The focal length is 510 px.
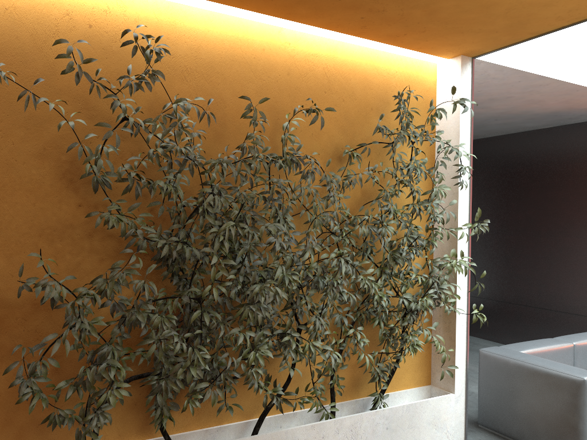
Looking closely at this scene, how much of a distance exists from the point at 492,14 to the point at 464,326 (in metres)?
2.24

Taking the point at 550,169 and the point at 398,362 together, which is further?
the point at 550,169

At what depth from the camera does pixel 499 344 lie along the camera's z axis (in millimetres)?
7266

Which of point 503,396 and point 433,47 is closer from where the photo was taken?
point 433,47

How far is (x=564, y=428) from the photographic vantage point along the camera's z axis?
3.59 meters

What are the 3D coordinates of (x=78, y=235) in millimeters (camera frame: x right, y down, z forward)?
(-1182, 83, 2792)

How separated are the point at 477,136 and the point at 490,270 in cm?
198

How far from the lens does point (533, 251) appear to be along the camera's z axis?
6.85m

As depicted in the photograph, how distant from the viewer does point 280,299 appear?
285cm

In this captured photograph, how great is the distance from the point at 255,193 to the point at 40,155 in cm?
119

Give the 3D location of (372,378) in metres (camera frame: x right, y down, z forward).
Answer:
(0.55, 1.10, 3.52)

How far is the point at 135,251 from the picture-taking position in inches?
116

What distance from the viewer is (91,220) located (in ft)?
9.27

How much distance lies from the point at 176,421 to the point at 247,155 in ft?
5.59

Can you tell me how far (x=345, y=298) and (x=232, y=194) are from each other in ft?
3.02

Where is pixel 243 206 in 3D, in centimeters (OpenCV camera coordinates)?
(-29, -8, 294)

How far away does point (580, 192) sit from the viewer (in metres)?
6.30

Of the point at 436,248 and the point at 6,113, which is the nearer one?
the point at 6,113

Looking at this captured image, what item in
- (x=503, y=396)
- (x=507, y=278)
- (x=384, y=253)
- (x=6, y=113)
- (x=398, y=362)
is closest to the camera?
(x=6, y=113)

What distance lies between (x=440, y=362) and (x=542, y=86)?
2.72m

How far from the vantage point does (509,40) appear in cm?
357

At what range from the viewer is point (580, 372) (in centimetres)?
362

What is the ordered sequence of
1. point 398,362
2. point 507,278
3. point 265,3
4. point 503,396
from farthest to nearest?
point 507,278 → point 503,396 → point 398,362 → point 265,3
